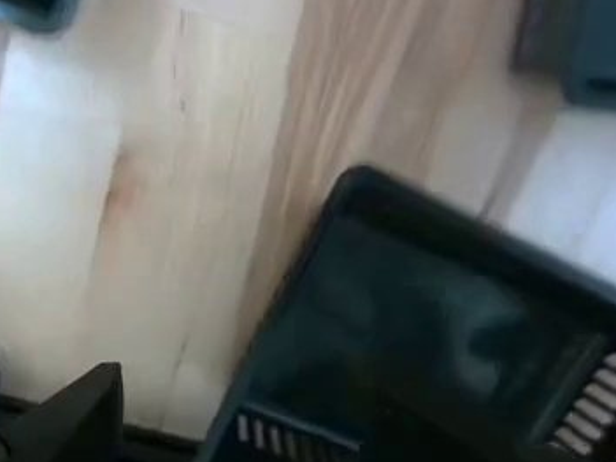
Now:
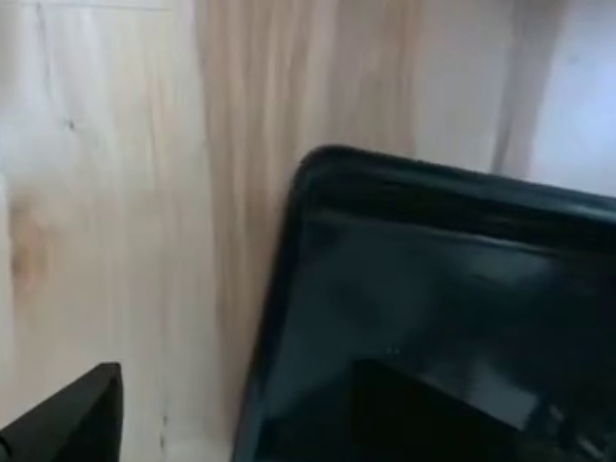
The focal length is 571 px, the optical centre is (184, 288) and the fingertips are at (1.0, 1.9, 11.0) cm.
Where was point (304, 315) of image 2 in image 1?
[310, 295]
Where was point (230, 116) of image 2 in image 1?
[296, 136]
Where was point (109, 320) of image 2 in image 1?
[166, 261]
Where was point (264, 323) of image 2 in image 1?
[279, 293]
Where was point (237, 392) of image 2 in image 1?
[244, 342]
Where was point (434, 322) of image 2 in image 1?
[405, 328]
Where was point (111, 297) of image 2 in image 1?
[172, 244]
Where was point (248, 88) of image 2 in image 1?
[315, 116]
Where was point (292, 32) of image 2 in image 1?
[358, 83]
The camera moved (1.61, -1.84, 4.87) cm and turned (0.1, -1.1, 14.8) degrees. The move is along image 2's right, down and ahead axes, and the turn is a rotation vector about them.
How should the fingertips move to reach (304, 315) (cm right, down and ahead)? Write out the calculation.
In image 1: (310, 295)
Lens distortion: small
Without the rotation = (310, 295) rotated by (-0.1, 1.1, -14.8) degrees = (319, 262)
Shift in y = 262 − 315 = -53 px
Pixels from centre = 262 − 288 = -26 px
Depth = (focal length × move down − pixels from centre × move ahead) ÷ shift = (571 × (-1.84) − (-26) × 4.87) ÷ (-53) = (-1050.64 − (-126.62)) ÷ (-53) = -924.02 ÷ (-53) = 17.4 cm
Right of the camera = (x − centre x) × depth ÷ focal length = (304 − 184) × 17.4 ÷ 571 = 3.7 cm
Down from the camera = (y − centre y) × depth ÷ focal length = (315 − 288) × 17.4 ÷ 571 = 0.8 cm
From the fingertips = (right, down, depth) − fingertips = (3.7, 0.8, 17.4) − (1.0, 1.9, 11.0) = (2.7, -1.1, 6.4) cm
Between the fingers? no
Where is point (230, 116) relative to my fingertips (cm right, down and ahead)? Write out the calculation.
In image 1: (296, 136)
Lens distortion: small
Without the rotation = (296, 136) rotated by (-0.1, 1.1, -14.8) degrees = (265, 112)
Shift in x = 265 − 230 = 35 px
Pixels from centre = 265 − 184 = 81 px
Depth = (focal length × move right − pixels from centre × move ahead) ÷ shift = (571 × 1.61 − 81 × 4.87) ÷ 35 = (919.31 − 394.47) ÷ 35 = 524.84 ÷ 35 = 15.0 cm
Right of the camera = (x − centre x) × depth ÷ focal length = (230 − 184) × 15.0 ÷ 571 = 1.2 cm
Down from the camera = (y − centre y) × depth ÷ focal length = (116 − 288) × 15.0 ÷ 571 = -4.5 cm
From the fingertips = (right, down, depth) − fingertips = (1.2, -4.5, 15.0) − (1.0, 1.9, 11.0) = (0.2, -6.4, 4.0) cm
Between the fingers? no
